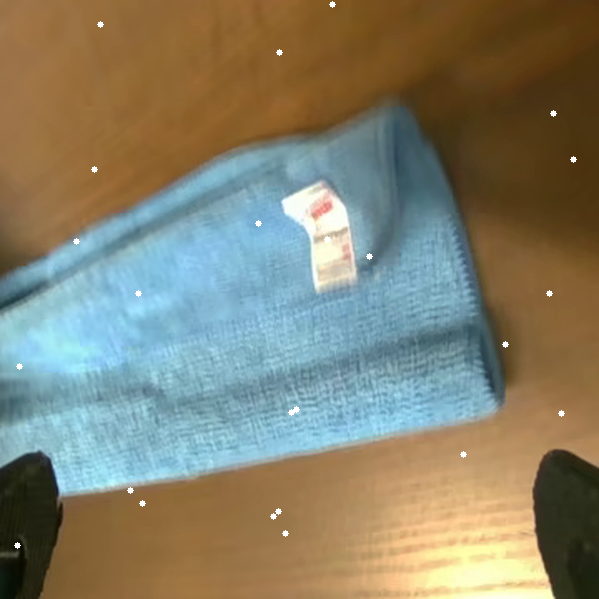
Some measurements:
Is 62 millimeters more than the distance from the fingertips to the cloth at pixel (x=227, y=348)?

Nope

